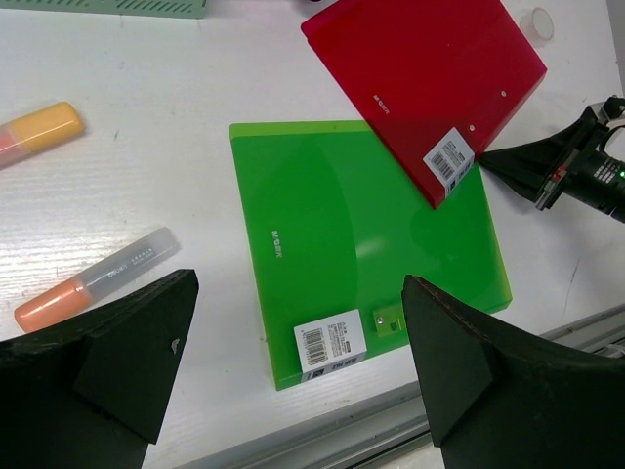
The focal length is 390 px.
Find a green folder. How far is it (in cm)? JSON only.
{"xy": [339, 222], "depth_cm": 38.7}
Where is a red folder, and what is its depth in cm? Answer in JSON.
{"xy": [437, 73], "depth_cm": 46.4}
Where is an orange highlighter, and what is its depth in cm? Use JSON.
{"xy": [40, 131], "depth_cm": 27.3}
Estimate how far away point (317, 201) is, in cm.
37.9
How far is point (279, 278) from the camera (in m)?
0.353
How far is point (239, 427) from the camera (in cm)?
32.6
